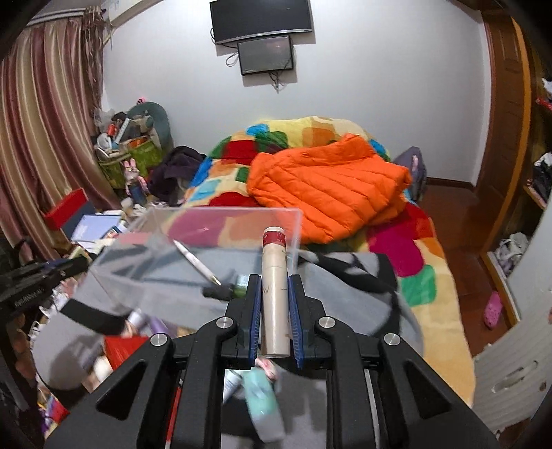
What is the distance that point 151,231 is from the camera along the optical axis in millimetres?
324

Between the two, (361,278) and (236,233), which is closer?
(361,278)

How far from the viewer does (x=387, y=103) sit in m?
1.283

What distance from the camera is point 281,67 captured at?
3.964ft

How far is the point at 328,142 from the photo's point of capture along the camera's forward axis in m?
0.799

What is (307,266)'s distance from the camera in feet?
0.912

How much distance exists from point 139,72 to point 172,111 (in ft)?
1.922

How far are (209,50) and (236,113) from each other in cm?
61.4

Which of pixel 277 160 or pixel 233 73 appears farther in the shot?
pixel 233 73

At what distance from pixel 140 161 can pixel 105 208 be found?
1.848ft

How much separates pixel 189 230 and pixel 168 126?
1.686 meters

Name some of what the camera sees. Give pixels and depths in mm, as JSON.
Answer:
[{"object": "orange padded jacket", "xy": [331, 193], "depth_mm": 486}, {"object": "teal tube", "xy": [264, 408], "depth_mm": 132}, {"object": "beige cylindrical tube", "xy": [274, 294], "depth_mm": 110}, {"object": "multicoloured patchwork blanket", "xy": [407, 249], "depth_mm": 448}]

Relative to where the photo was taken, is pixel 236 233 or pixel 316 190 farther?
pixel 316 190

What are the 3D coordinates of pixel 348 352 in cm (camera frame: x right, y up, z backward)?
(2.5, -4.0, -5.8)

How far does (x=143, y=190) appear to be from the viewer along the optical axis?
41.85 inches

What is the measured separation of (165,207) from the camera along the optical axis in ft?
1.053

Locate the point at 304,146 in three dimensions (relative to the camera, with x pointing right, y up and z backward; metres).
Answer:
(0.134, 0.338, -0.822)

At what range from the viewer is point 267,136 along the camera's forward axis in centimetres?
84.1
